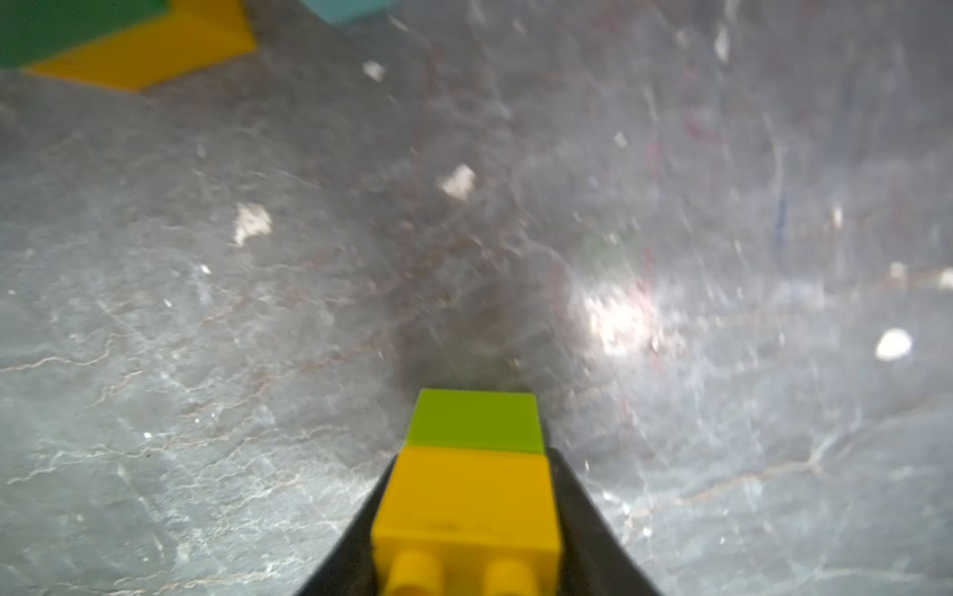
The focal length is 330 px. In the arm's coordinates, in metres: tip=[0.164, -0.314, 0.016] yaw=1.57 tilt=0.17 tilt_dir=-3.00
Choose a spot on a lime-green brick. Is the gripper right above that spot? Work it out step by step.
Lime-green brick: pixel (491, 420)
Where the gripper would land: (476, 460)
Offset right in the image ≈ 0.004 m
Offset up in the image ≈ 0.023 m
Image right, in the arm's axes = (cos(yaw), sin(yaw)) = (cos(1.57), sin(1.57)) = (0.001, 1.000)
Image up, in the arm's axes = (-sin(yaw), cos(yaw)) = (-1.000, 0.001)
Move = offset right × image right + offset up × image up = 0.004 × (0.001, 1.000) + 0.023 × (-1.000, 0.001) = (-0.023, 0.004) m
Target = tip + move = (0.164, -0.314) + (-0.023, 0.004) = (0.141, -0.310) m
Distance to move = √((-0.023)² + 0.004²) = 0.023 m
Lined up (within 0.02 m)? 0.023 ≥ 0.02, so no
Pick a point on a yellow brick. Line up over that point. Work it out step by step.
Yellow brick: pixel (448, 522)
Where the gripper would land: (476, 460)
Offset right in the image ≈ -0.004 m
Offset up in the image ≈ 0.021 m (as if seen from straight overhead; perspective puts the point's pixel below the landing spot)
Image right, in the arm's axes = (cos(yaw), sin(yaw)) = (cos(1.57), sin(1.57)) = (0.001, 1.000)
Image up, in the arm's axes = (-sin(yaw), cos(yaw)) = (-1.000, 0.001)
Move = offset right × image right + offset up × image up = -0.004 × (0.001, 1.000) + 0.021 × (-1.000, 0.001) = (-0.021, -0.004) m
Target = tip + move = (0.164, -0.314) + (-0.021, -0.004) = (0.143, -0.318) m
Distance to move = √((-0.021)² + (-0.004)²) = 0.021 m
Lined up before moving (within 0.02 m)? 0.021 ≥ 0.02, so no
